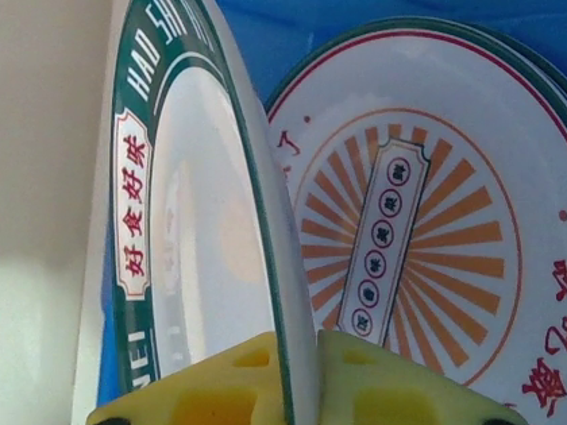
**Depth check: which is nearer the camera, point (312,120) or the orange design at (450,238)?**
The orange design at (450,238).

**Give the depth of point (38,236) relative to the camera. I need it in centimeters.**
61.9 cm.

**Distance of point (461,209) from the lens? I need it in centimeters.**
18.0 cm.

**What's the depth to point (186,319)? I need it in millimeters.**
197 mm.

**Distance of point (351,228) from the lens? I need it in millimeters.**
222 mm.

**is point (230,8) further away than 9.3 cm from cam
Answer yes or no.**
Yes.

